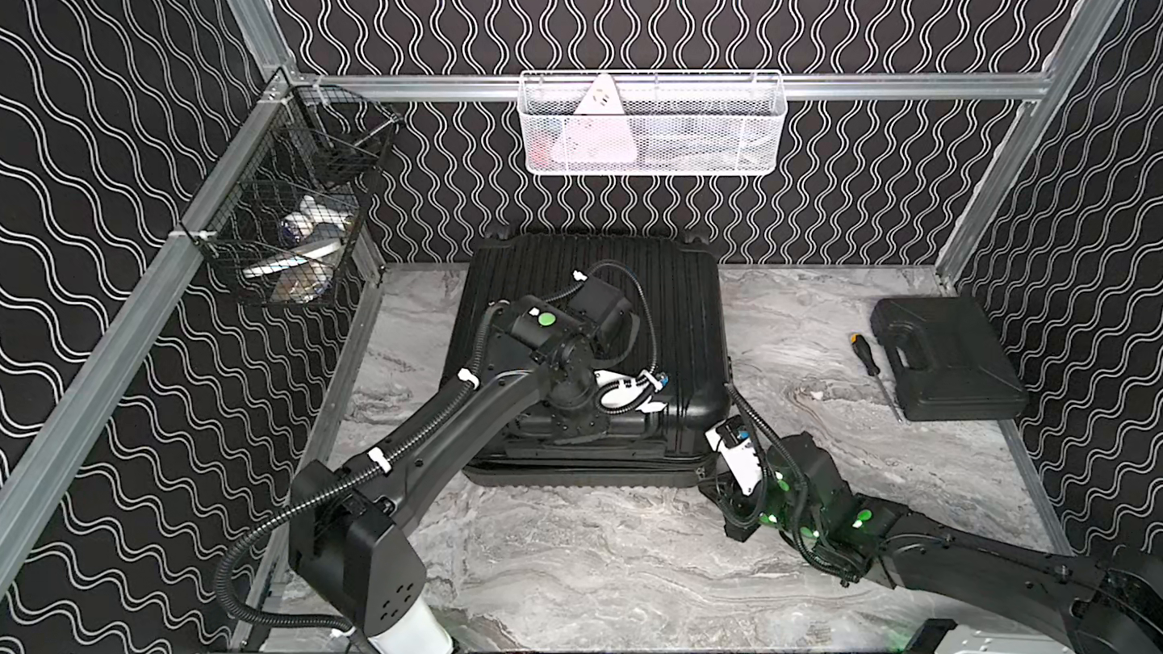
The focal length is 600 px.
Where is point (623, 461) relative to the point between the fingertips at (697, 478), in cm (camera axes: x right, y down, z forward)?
-10.3, -2.5, -0.6
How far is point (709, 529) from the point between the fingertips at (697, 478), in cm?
11.0
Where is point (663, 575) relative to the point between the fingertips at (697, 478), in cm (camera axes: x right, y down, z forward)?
-4.6, 14.0, 1.5
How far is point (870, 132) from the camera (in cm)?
103.7
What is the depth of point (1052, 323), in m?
0.958
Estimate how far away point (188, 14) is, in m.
0.752
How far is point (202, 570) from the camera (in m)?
0.770
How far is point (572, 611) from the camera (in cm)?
81.9
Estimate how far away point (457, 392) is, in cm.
50.0
